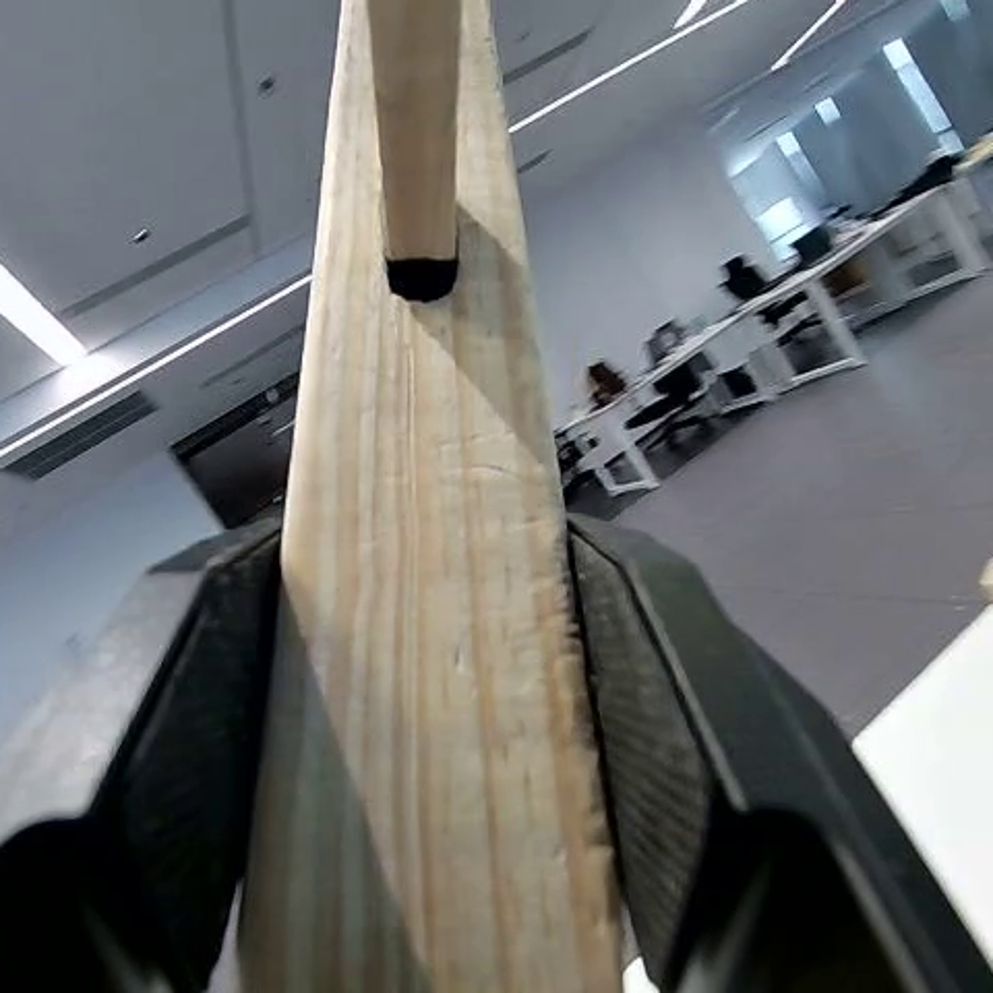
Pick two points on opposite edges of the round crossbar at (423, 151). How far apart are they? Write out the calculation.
Real span ~ 1.1 cm
Endpoints: (379, 151), (456, 151)
Span in pixels = 456 - 379 = 77 px
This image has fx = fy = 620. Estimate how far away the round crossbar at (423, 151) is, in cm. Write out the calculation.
Depth = focal length * real span / span in pixels = 620 * 1.1 / 77 = 8.9 cm
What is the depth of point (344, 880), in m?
0.07
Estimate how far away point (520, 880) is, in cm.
7.0
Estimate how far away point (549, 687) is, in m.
0.08
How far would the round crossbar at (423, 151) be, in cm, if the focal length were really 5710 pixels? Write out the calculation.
Depth = focal length * real span / span in pixels = 5710 * 1.1 / 77 = 81.6 cm
